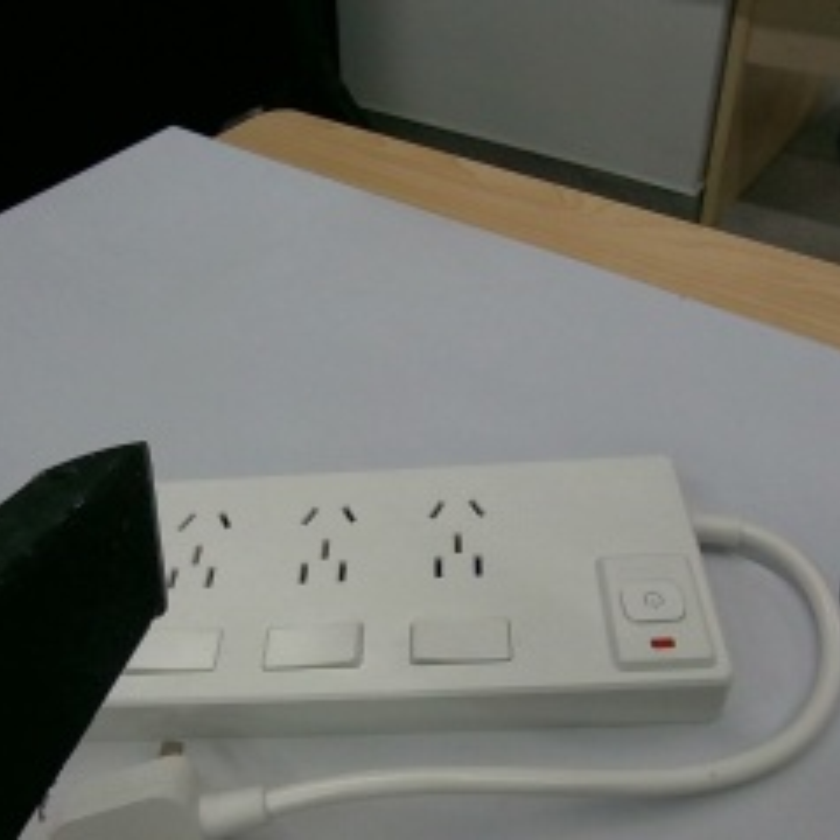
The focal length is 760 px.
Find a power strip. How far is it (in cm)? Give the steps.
Location: (470, 596)
Edge pixels: (403, 473), (412, 729)
Span in the image = √((412 - 403)² + (729 - 473)²) = 256 px
Physical span ≈ 8.5 cm
Depth = focal length · physical span / span in the image = 760 · 8.5 / 256 = 25.2 cm
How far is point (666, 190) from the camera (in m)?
1.461
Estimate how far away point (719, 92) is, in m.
1.307
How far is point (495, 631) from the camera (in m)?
0.226
